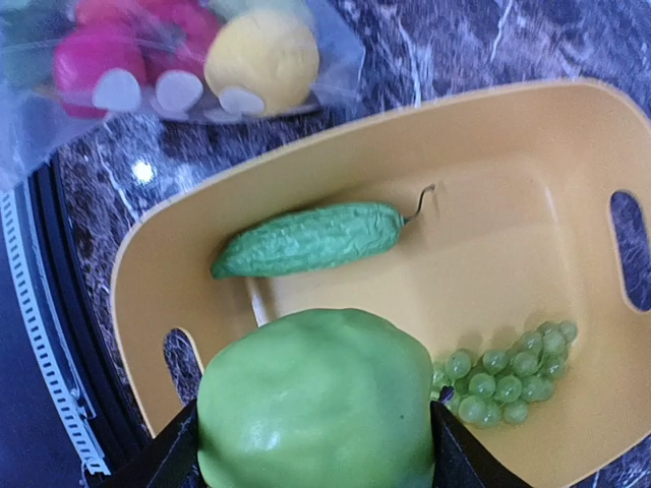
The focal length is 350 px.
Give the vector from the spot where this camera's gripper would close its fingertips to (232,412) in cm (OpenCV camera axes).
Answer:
(-2.0, -1.3, -2.0)

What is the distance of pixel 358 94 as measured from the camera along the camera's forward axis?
25.5cm

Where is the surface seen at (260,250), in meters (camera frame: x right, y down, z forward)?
(-0.036, 0.004, 0.224)

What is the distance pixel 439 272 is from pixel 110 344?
0.30m

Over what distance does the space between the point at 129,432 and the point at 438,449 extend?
33.6 centimetres

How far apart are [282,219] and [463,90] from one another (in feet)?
0.58

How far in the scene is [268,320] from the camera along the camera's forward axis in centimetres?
26.3

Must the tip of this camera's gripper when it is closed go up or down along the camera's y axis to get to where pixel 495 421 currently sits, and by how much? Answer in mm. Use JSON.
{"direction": "down", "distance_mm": 66}

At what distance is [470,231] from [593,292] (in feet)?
0.38

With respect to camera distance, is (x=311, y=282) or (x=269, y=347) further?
(x=311, y=282)

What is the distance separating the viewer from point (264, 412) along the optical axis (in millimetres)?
71

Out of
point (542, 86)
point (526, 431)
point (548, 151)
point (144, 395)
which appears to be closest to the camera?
point (542, 86)

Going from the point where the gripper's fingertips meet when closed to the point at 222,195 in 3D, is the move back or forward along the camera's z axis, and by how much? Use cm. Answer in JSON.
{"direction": "forward", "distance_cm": 7.3}

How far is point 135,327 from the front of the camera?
166 mm

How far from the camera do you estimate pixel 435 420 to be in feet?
0.27

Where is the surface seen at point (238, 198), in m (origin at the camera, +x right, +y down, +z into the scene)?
(-0.041, -0.024, 0.180)

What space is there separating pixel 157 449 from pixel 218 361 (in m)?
0.03

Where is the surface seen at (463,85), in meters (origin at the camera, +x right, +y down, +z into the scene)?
(0.119, -0.128, 0.244)

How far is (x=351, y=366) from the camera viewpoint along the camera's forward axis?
2.99 inches

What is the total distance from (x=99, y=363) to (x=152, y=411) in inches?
7.37

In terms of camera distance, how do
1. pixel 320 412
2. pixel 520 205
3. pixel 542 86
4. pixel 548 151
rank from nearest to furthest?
pixel 320 412 < pixel 542 86 < pixel 548 151 < pixel 520 205

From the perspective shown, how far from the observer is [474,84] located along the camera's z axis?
9.56 inches

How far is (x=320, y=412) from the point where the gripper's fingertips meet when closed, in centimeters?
2.9

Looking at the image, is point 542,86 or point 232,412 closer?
point 232,412

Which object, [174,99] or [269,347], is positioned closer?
[269,347]

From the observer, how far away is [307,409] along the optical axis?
0.07 m

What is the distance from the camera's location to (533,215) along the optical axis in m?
0.23
